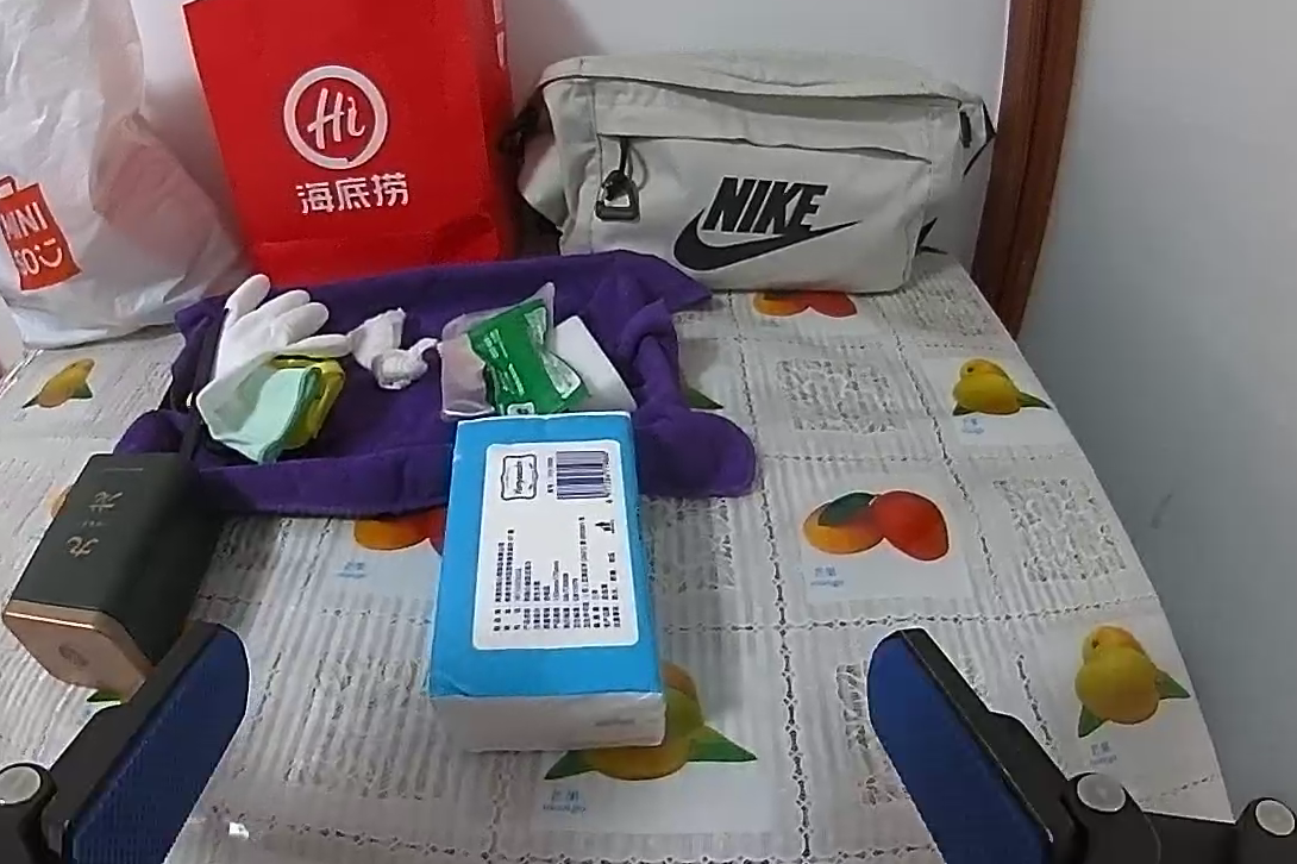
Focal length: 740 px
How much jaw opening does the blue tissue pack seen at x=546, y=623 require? 8.6 cm
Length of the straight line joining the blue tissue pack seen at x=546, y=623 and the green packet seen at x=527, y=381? 17.8 cm
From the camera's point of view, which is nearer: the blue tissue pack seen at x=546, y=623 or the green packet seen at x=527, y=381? the blue tissue pack
